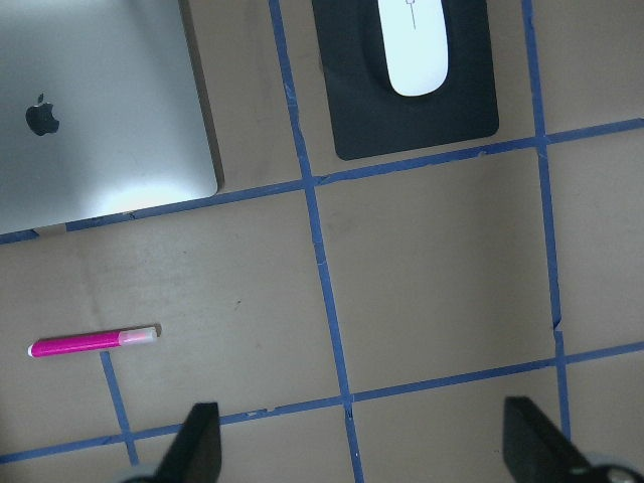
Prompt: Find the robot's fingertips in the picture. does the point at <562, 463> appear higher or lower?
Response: Lower.

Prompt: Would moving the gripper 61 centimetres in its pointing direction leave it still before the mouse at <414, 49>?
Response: Nope.

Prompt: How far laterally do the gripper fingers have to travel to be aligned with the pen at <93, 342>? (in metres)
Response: Left: 0.256 metres.

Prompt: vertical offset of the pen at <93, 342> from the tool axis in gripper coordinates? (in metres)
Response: Down: 0.085 metres.

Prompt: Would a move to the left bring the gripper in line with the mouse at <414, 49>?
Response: Nope.

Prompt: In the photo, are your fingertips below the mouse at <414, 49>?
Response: Yep.

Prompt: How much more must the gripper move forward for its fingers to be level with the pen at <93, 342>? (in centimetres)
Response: About 32.3 centimetres.

